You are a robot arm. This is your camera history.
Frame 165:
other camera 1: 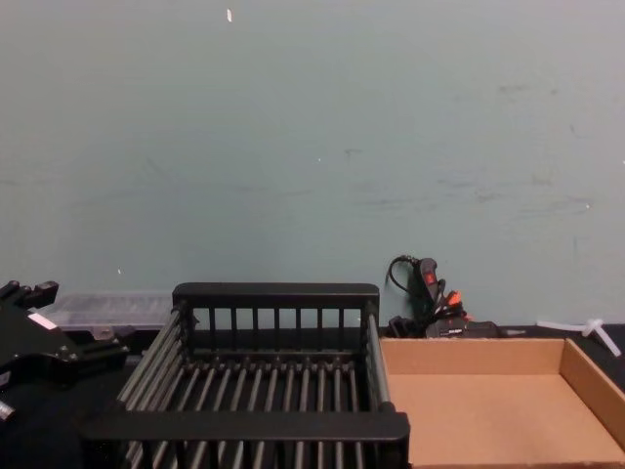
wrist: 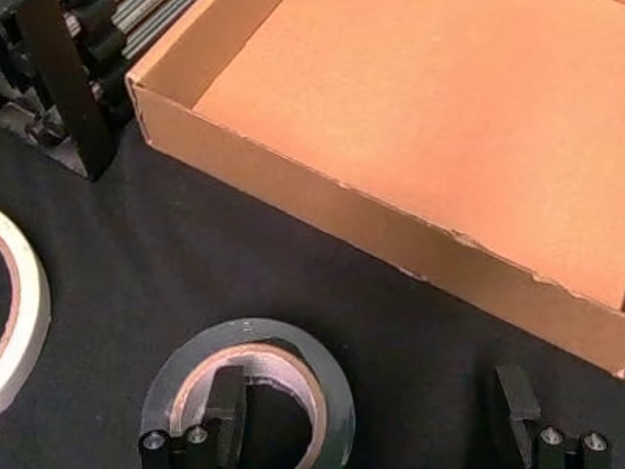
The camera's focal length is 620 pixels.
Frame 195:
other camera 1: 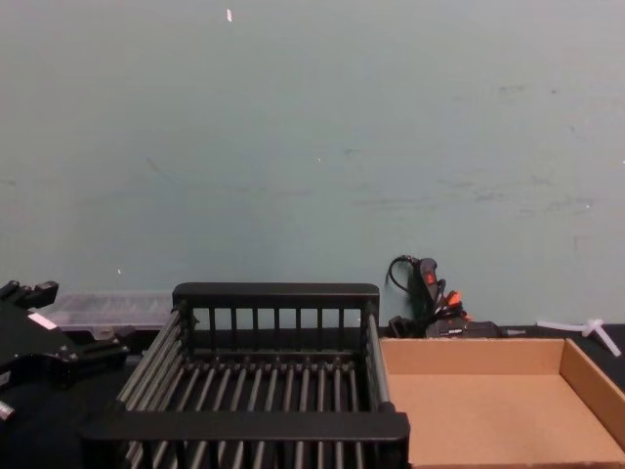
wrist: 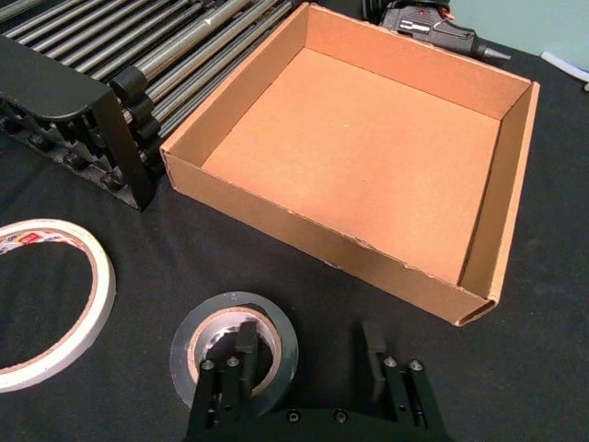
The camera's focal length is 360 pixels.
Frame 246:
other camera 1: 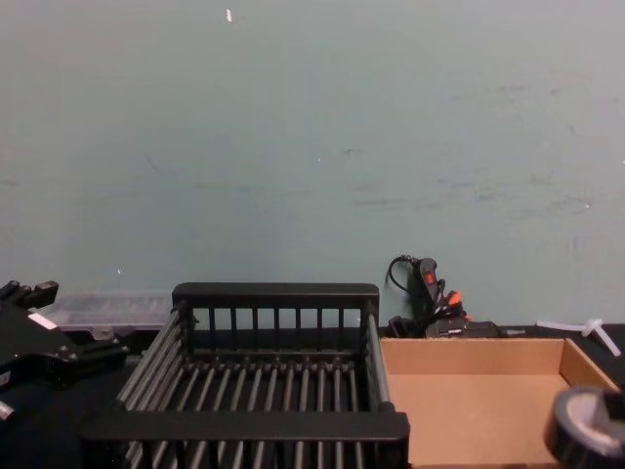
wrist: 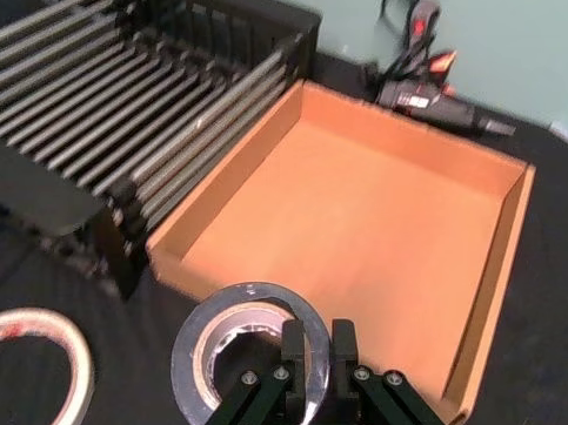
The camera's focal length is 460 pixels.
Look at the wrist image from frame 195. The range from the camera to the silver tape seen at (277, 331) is 18 cm.
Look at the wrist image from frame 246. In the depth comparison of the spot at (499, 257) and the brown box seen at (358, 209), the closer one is the spot at (499, 257).
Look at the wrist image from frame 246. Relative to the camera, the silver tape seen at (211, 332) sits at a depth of 19 cm.
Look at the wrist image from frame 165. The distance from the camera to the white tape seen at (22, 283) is 21 cm.
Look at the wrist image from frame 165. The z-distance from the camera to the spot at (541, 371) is 21 cm.
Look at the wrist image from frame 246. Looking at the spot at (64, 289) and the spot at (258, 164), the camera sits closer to the spot at (64, 289).
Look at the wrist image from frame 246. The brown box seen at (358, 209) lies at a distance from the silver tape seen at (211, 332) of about 19 cm.
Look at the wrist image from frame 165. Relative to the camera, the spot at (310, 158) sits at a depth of 25 cm.
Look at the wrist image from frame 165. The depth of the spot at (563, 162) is 25 cm.
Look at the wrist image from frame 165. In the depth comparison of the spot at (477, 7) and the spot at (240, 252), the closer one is the spot at (240, 252).
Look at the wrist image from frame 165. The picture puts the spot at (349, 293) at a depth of 22 cm.
